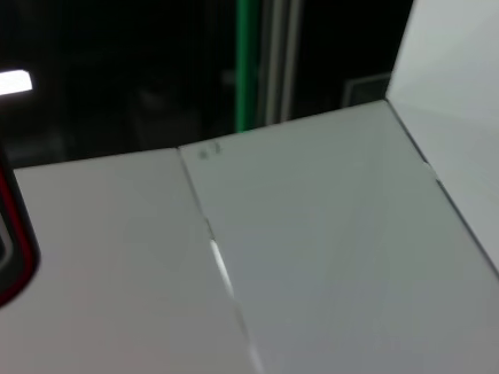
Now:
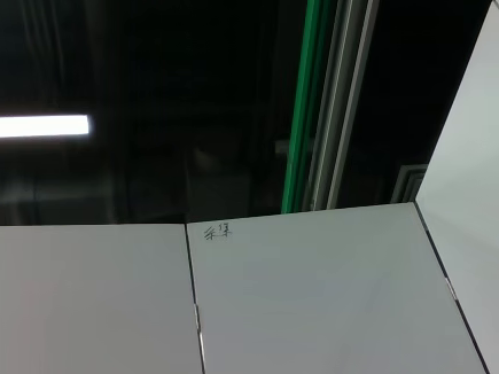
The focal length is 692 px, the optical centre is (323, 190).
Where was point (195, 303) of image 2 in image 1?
[203, 216]
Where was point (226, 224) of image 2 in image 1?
[216, 143]
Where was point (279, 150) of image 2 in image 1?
[226, 80]
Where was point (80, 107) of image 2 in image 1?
[17, 63]
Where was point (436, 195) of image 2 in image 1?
[409, 88]
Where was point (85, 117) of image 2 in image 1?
[26, 72]
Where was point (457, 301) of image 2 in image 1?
[438, 181]
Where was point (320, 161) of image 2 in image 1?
[269, 86]
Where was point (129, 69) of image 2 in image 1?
[59, 17]
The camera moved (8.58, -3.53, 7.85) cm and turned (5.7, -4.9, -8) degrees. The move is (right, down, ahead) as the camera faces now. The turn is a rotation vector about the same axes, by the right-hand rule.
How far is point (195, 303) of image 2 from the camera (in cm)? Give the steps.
Same point in image 1: (203, 216)
Lens distortion: small
Without the rotation = (203, 216) rotated by (-5.7, 4.9, 8) degrees = (255, 272)
Parallax in x = 255 − 195 = 60 px
Pixels from centre = 255 − 323 = -68 px
Depth = (focal length × move right − pixels from centre × move ahead) / parallax = (692 × 8.58 − (-68) × 7.85) / 60 = (5937.36 − (-533.8)) / 60 = 6471.16 / 60 = 107.9 cm
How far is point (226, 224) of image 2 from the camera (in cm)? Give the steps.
Same point in image 1: (216, 143)
Lens distortion: small
Without the rotation = (216, 143) rotated by (-5.7, 4.9, 8) degrees = (279, 202)
Parallax in x = 279 − 226 = 53 px
Pixels from centre = 279 − 323 = -44 px
Depth = (focal length × move right − pixels from centre × move ahead) / parallax = (692 × 8.58 − (-44) × 7.85) / 53 = (5937.36 − (-345.4)) / 53 = 6282.76 / 53 = 118.5 cm
